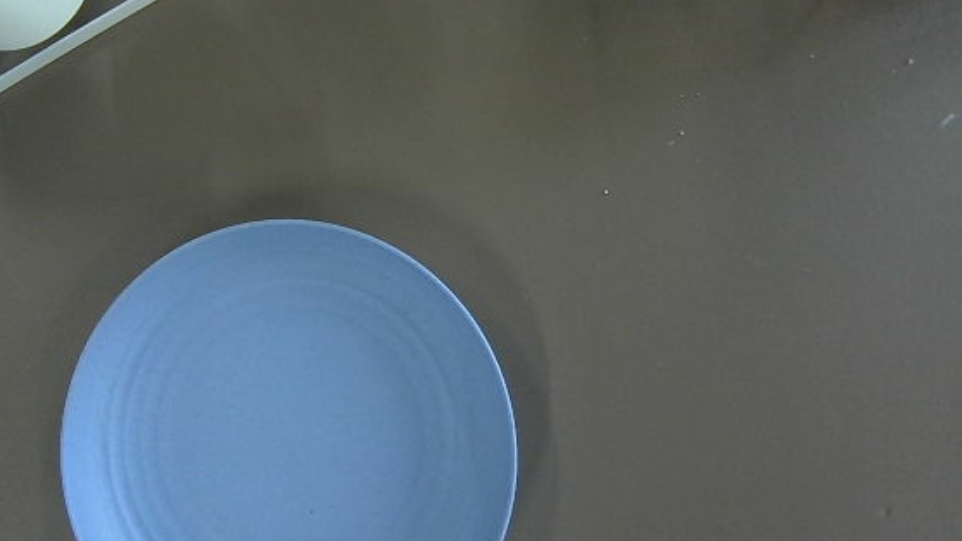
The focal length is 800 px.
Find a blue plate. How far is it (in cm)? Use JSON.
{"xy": [289, 413], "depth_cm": 41.6}
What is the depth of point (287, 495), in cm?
41.4
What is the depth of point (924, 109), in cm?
40.6
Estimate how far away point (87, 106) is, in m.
0.438
